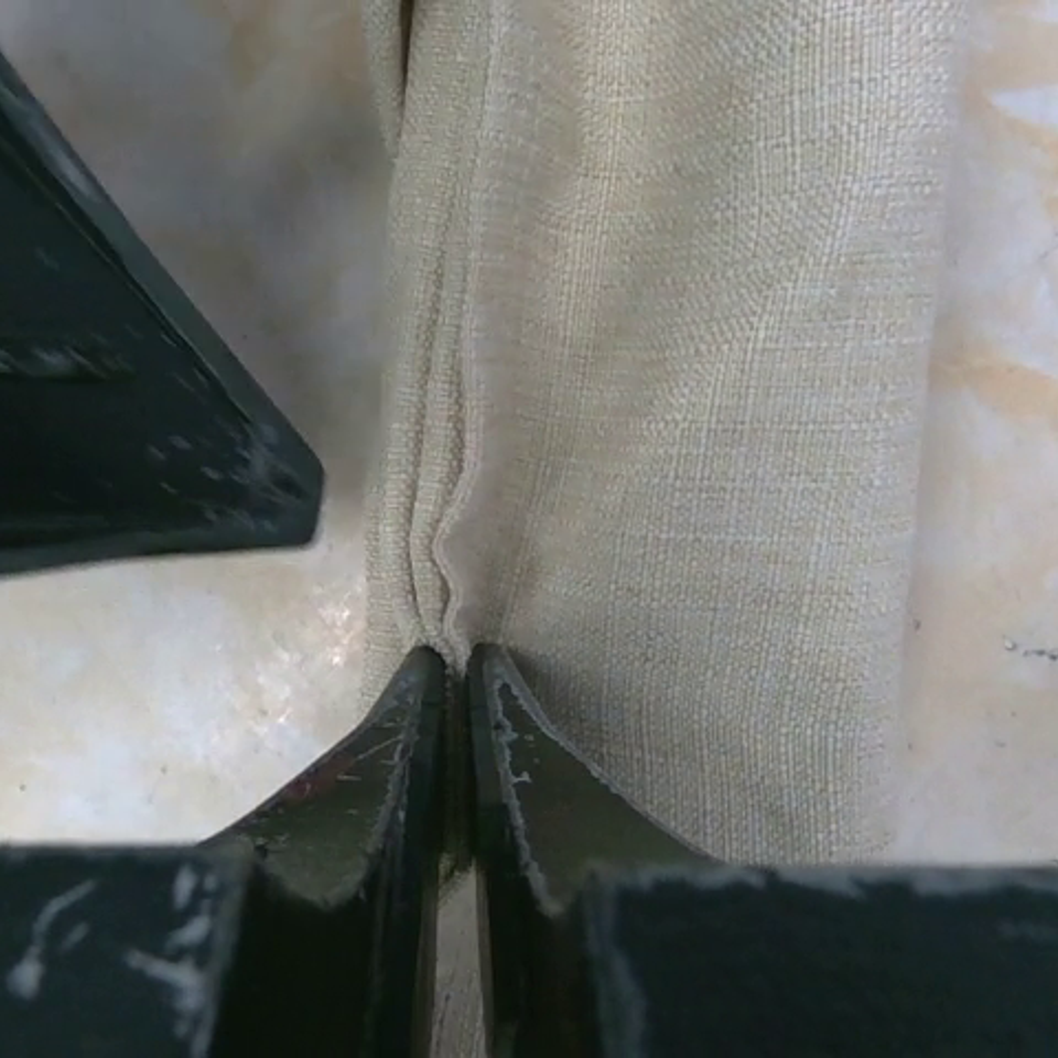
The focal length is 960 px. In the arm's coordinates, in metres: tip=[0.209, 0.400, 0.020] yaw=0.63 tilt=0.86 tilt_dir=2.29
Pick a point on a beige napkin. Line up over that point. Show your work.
Beige napkin: pixel (662, 210)
Spot straight below the gripper: (465, 660)
Gap right in the image: about 0.030 m
Gap up in the image: about 0.070 m
Image right, in the arm's axes = (cos(yaw), sin(yaw)) = (cos(0.63), sin(0.63)) = (0.808, 0.589)
Image up, in the arm's axes = (-sin(yaw), cos(yaw)) = (-0.589, 0.808)
Move = gap right * image right + gap up * image up = 0.030 * (0.808, 0.589) + 0.070 * (-0.589, 0.808) = (-0.017, 0.074) m
Target = tip + move = (0.209, 0.400) + (-0.017, 0.074) = (0.192, 0.474) m
Distance to move = sqrt((-0.017)^2 + 0.074^2) = 0.076 m
Lined up to begin with (within 0.02 m)? 0.076 >= 0.02, so no
